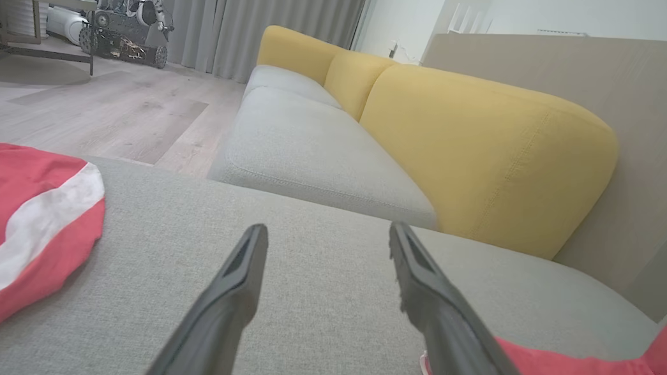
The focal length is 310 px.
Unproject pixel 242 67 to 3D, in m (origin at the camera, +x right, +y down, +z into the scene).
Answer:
(-1.010, -1.333, 3.521)

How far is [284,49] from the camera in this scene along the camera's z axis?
276.1cm

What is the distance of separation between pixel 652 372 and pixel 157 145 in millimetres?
1627

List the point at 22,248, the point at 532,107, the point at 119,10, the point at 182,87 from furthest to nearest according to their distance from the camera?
1. the point at 119,10
2. the point at 182,87
3. the point at 532,107
4. the point at 22,248

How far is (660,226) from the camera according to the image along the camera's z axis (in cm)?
65.4

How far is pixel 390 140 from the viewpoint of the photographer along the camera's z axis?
1.276 m

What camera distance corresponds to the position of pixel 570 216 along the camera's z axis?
760 mm

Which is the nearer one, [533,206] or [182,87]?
[533,206]

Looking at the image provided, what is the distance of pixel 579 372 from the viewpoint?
0.293 m

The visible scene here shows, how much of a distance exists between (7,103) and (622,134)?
220.2cm

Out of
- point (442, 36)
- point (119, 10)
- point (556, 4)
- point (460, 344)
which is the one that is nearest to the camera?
point (460, 344)

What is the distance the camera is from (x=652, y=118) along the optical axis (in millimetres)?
721

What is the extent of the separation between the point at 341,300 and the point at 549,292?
14.64 inches

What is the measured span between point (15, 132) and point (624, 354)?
5.791 ft

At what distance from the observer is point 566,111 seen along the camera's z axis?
0.682 m

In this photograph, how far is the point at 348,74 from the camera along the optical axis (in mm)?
2070

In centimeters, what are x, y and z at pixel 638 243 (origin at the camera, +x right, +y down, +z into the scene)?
(68.6, 12.5, 68.2)

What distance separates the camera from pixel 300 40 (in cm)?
274.5

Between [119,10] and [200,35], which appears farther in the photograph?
[200,35]

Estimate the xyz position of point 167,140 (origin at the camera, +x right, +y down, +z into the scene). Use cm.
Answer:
(-79.6, -22.6, 148.7)

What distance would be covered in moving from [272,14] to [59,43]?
6.394 feet

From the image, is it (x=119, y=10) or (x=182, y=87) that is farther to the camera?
(x=119, y=10)

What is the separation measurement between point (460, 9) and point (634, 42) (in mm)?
1158
